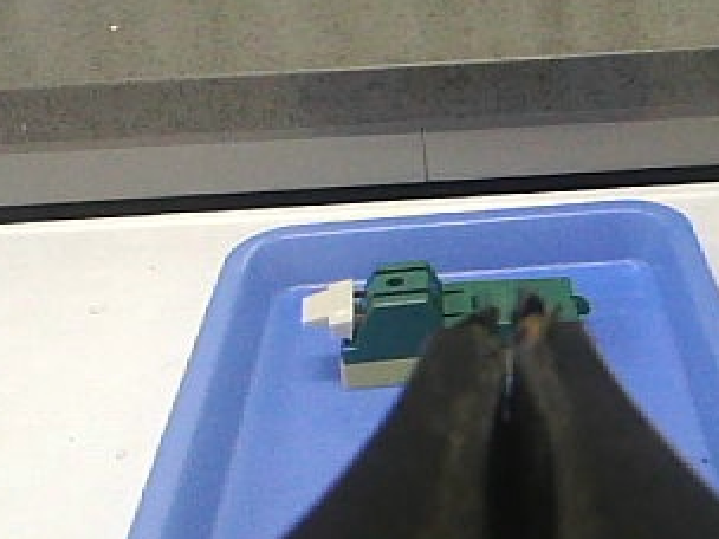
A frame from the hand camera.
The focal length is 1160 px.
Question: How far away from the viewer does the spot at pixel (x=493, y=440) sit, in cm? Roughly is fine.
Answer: 10

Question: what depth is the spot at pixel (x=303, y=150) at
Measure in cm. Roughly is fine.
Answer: 76

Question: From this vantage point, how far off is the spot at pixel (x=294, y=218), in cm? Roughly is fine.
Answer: 76

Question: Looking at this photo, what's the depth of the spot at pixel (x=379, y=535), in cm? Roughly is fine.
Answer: 8

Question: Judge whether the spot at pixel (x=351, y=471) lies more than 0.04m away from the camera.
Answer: yes

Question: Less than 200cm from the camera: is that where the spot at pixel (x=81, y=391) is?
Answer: yes

